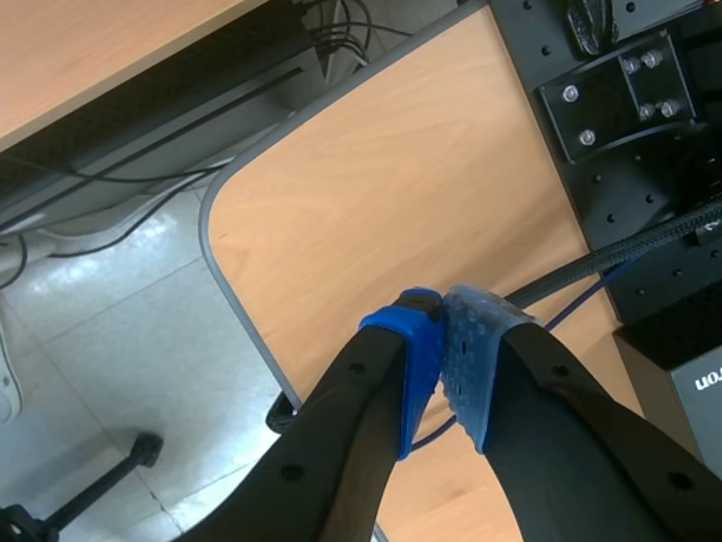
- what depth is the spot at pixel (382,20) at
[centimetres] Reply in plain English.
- Roughly 102 centimeters from the viewpoint.
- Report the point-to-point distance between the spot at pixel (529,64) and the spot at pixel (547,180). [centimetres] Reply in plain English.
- Looks like 8 centimeters.
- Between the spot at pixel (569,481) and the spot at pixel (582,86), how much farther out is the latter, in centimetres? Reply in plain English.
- Looks like 26 centimeters.
